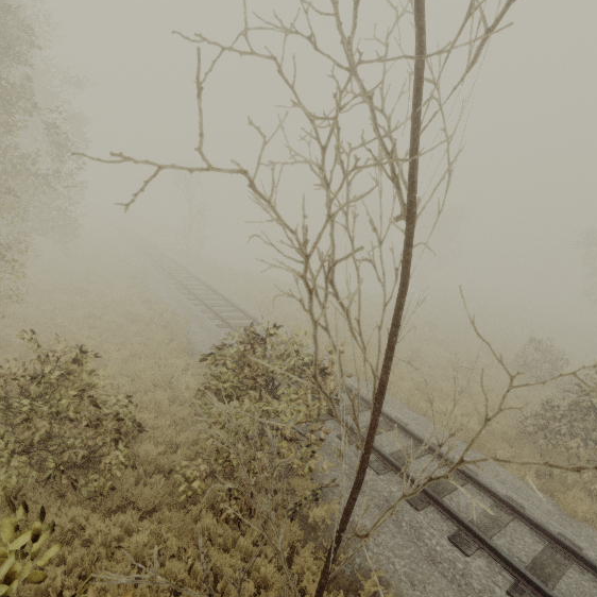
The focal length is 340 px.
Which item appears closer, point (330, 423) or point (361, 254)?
point (330, 423)

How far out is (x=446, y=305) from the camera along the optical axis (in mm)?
33912

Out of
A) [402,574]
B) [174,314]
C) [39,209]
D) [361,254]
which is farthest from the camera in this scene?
[361,254]

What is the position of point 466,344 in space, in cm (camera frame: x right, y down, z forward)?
(999, 272, 2061)

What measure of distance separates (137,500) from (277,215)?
6606 mm

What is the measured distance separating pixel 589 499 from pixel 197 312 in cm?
1470

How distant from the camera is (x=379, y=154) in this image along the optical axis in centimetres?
365

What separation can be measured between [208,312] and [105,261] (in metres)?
12.7

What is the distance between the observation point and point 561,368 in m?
16.9

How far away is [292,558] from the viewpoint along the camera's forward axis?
600 centimetres

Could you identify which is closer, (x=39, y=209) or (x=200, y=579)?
(x=200, y=579)

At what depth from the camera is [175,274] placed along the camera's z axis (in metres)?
22.6

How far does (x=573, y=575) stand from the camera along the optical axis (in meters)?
6.38

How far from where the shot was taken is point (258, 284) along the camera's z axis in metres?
25.3

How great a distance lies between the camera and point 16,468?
4969 millimetres

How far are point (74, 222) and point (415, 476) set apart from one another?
1976 cm

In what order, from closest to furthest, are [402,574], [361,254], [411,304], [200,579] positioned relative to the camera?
[200,579]
[402,574]
[411,304]
[361,254]

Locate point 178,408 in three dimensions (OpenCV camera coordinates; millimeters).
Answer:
(-3079, 2816, 8697)

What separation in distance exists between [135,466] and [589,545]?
9443mm

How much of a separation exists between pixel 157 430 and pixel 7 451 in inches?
137

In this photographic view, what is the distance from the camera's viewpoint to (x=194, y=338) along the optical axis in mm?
13648

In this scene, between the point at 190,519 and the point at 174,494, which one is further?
the point at 174,494

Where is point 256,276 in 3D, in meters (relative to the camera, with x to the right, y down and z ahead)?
(-3.70, -1.94, 29.63)
